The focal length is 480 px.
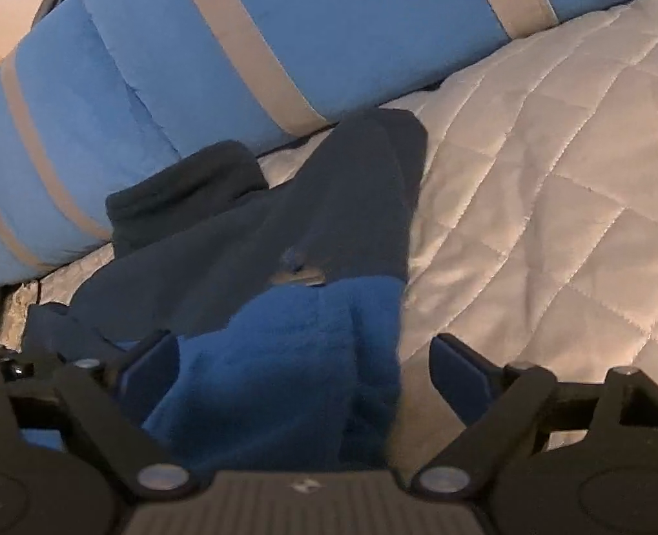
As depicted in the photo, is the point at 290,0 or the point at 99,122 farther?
the point at 99,122

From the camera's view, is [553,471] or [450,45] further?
[450,45]

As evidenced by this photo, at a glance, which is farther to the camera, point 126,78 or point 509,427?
point 126,78

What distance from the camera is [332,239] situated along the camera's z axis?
23.9 centimetres

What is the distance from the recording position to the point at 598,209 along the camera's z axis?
19.1cm

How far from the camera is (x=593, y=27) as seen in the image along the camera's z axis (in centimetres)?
25.6

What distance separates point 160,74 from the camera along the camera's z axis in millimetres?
436

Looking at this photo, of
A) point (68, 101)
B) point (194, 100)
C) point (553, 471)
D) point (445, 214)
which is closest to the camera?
point (553, 471)

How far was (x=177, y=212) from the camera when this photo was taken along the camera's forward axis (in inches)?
15.75

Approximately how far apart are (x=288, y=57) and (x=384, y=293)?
0.809 ft

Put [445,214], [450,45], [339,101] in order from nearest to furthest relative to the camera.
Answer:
[445,214], [450,45], [339,101]

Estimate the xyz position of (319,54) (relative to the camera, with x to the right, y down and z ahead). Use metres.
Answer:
(-0.006, -0.170, 0.359)

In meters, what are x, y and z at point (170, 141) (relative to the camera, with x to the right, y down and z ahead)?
(-0.176, -0.138, 0.500)

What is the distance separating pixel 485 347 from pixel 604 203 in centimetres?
8.4

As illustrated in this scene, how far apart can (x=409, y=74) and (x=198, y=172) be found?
0.193 m

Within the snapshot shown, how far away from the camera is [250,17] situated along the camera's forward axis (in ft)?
1.169

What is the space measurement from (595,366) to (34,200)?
710 millimetres

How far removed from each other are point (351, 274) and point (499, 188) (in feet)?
0.307

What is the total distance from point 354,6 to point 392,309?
9.34 inches

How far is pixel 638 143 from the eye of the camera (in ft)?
0.629

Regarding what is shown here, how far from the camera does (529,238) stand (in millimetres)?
214

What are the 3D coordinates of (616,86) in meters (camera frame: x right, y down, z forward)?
(0.159, -0.094, 0.216)

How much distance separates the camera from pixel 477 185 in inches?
10.08
